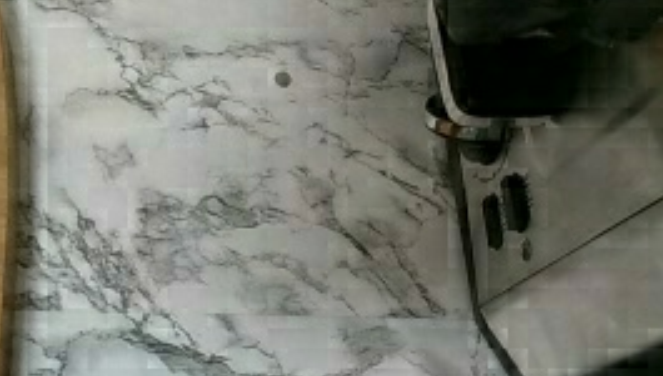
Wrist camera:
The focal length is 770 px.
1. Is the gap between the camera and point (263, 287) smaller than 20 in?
yes
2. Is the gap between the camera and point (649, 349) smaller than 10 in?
yes
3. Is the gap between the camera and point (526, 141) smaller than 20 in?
yes
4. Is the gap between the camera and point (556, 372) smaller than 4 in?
no
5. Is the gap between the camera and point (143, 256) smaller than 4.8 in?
no
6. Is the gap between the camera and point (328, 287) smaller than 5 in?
no
